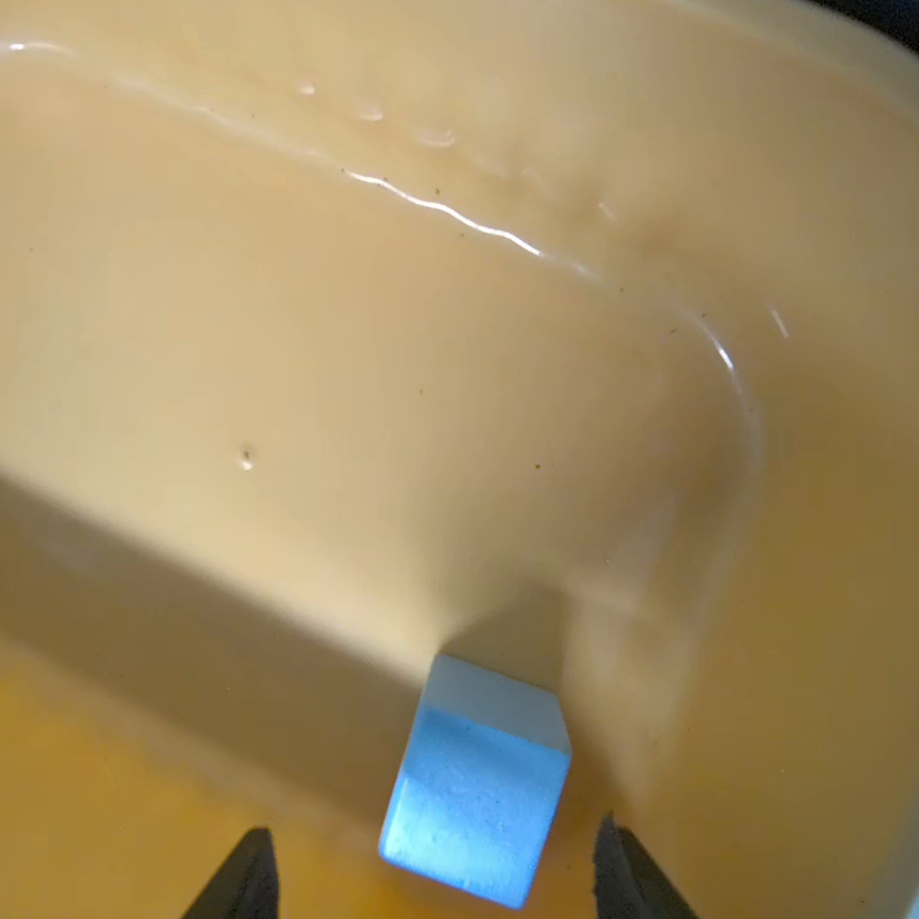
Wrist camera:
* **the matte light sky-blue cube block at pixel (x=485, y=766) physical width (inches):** 1
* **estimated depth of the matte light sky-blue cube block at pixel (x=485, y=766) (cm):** 11
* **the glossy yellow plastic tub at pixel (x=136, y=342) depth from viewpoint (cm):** 15
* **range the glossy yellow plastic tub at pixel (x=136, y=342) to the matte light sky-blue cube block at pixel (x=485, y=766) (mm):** 118
